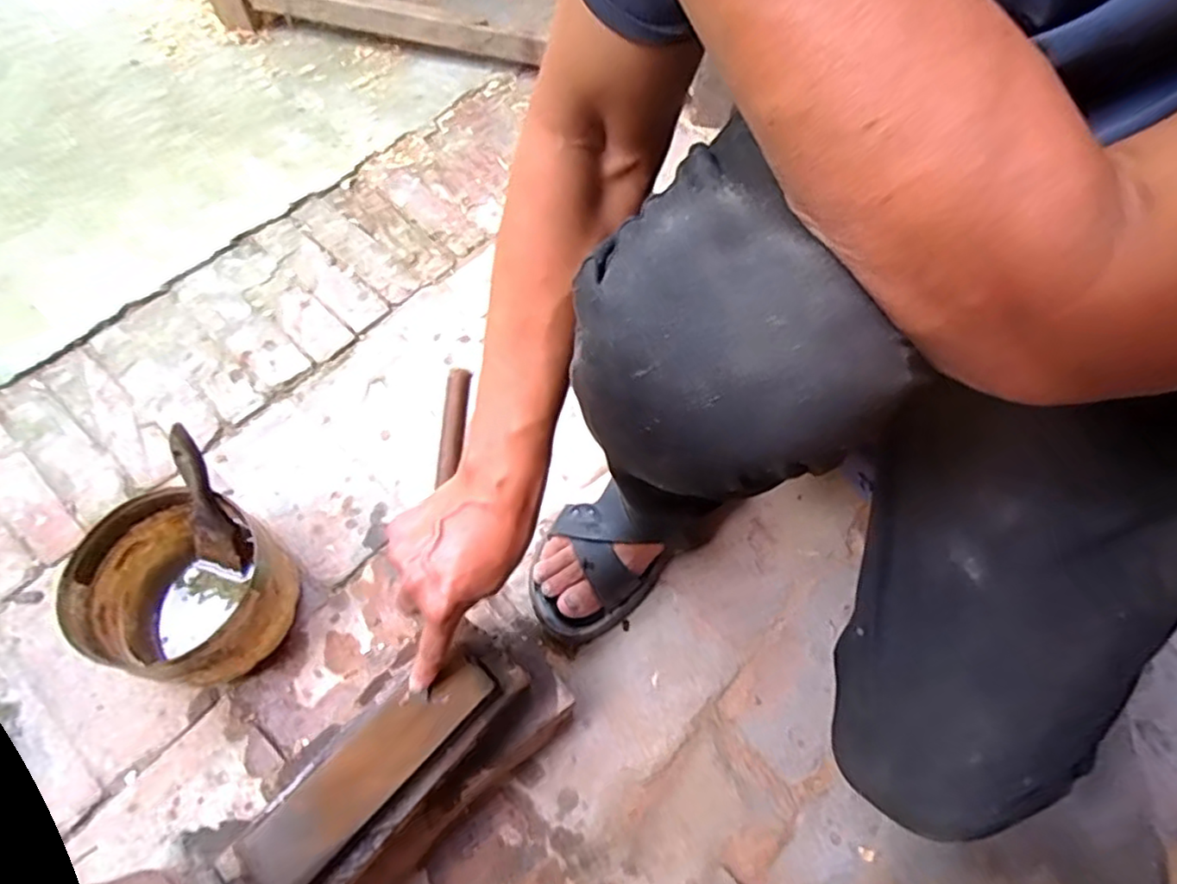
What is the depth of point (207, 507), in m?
0.566
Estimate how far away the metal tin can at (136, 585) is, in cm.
59.9
